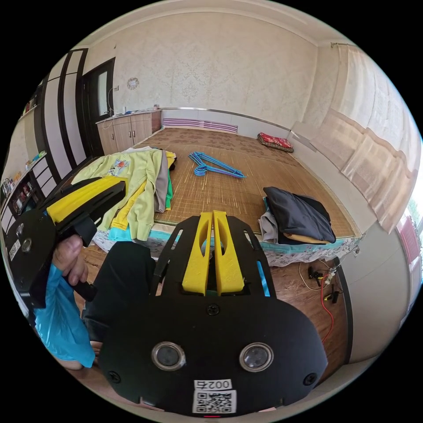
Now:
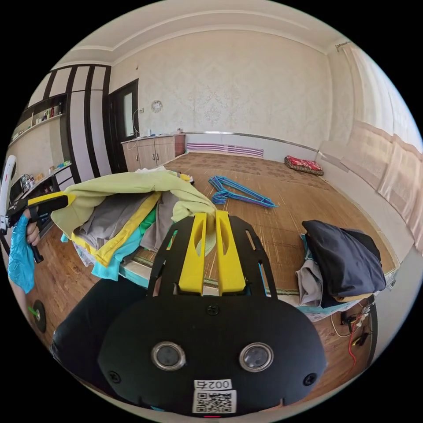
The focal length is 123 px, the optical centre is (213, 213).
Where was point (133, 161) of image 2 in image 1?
[108, 140]
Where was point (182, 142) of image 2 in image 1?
[158, 118]
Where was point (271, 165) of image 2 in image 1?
[244, 141]
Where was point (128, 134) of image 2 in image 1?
[101, 113]
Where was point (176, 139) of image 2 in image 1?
[152, 115]
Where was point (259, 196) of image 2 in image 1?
[232, 169]
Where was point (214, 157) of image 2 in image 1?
[190, 132]
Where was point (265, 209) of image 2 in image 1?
[237, 179]
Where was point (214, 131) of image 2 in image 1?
[190, 107]
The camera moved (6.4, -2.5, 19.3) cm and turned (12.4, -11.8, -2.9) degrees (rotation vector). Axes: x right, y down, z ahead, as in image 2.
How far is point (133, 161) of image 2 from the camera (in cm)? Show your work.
Match in image 1: (108, 140)
Lens distortion: too large to triangulate
Estimated depth ≈ 210.6 cm
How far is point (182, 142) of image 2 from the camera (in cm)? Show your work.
Match in image 1: (158, 118)
Lens distortion: too large to triangulate
Estimated depth ≈ 204.2 cm
